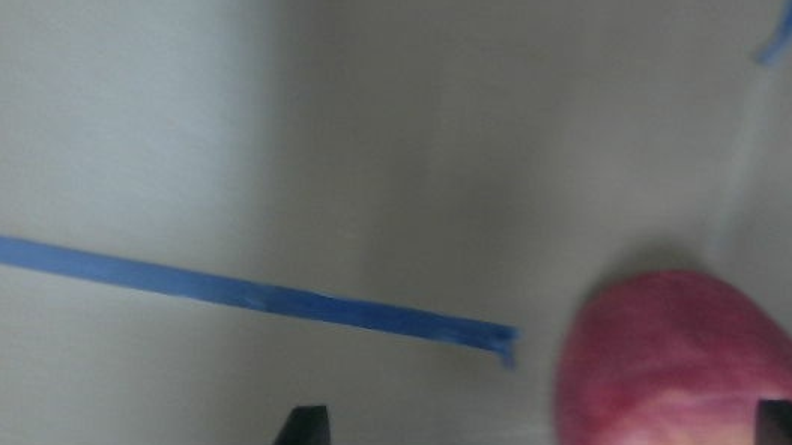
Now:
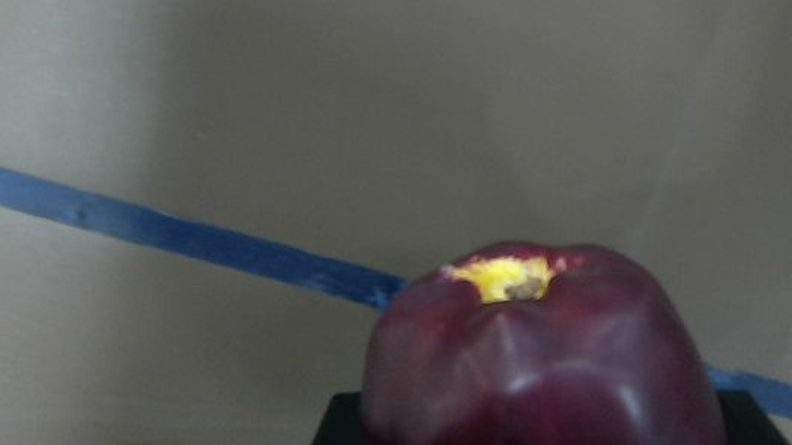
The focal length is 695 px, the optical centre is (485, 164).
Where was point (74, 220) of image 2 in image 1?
[445, 334]
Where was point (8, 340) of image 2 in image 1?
[405, 411]
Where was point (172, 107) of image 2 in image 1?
[505, 259]
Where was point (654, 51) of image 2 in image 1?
out of view
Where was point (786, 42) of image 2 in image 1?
out of view
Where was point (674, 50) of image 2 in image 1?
out of view
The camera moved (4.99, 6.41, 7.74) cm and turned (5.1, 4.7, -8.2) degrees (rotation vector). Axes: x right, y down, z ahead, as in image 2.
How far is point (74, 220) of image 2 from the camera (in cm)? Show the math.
Match in image 1: (445, 334)
Lens distortion: small
Without the rotation = (445, 334) rotated by (-5.1, -4.7, 8.2) degrees = (356, 391)
Disparity in x = 356 - 74 = 282 px
Pixels from centre = 356 - 485 = -129 px
Depth = (focal length * move right - pixels from centre * move ahead) / disparity = (695 * 4.99 - (-129) * 7.74) / 282 = (3468.05 - (-998.46)) / 282 = 4466.51 / 282 = 15.8 cm
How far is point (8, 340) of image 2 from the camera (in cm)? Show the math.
Match in image 1: (405, 411)
Lens distortion: small
Without the rotation = (405, 411) rotated by (-5.1, -4.7, 8.2) degrees = (302, 468)
Disparity in x = 302 - 8 = 294 px
Pixels from centre = 302 - 485 = -183 px
Depth = (focal length * move right - pixels from centre * move ahead) / disparity = (695 * 4.99 - (-183) * 7.74) / 294 = (3468.05 - (-1416.42)) / 294 = 4884.47 / 294 = 16.6 cm
